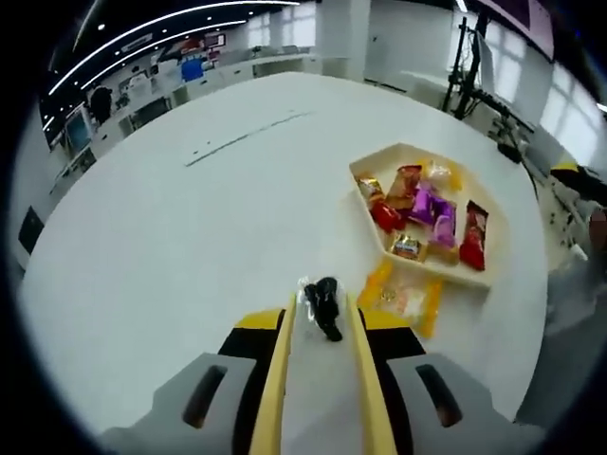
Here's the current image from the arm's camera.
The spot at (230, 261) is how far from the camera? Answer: 17.4 centimetres.
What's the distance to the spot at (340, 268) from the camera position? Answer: 17.3 centimetres.
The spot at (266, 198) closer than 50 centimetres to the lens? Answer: Yes.
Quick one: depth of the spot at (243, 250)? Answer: 18.2 centimetres.
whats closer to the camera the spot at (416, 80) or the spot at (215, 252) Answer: The spot at (215, 252).
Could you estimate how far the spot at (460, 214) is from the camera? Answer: 20.9 centimetres.
